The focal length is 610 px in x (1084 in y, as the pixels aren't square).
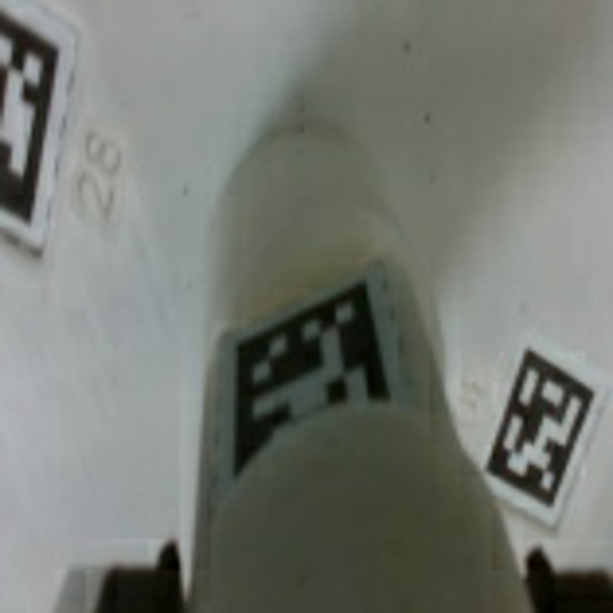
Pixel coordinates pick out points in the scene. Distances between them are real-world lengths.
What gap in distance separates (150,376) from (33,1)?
4.7 cm

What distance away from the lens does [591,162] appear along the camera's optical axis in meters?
0.134

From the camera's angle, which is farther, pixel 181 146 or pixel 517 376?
pixel 517 376

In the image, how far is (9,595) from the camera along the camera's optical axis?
0.452 feet

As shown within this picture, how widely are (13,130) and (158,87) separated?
0.087ft

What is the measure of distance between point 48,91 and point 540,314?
107mm

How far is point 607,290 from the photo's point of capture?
0.142m

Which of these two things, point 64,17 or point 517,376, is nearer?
point 64,17

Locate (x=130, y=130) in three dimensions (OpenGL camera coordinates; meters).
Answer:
(-0.034, 0.019, -0.118)

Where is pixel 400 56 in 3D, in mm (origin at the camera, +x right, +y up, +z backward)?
(19, 28, -122)

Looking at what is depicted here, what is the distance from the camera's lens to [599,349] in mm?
146

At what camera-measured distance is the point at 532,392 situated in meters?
0.147

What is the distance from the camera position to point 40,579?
0.453ft

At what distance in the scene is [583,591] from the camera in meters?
0.078

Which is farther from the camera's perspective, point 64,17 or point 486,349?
point 486,349

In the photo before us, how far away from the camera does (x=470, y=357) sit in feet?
0.465

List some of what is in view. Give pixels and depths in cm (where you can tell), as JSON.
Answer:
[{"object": "post", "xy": [329, 361]}, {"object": "tagged disc", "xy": [142, 361], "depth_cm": 13.0}]

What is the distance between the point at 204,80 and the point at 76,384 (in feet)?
0.148
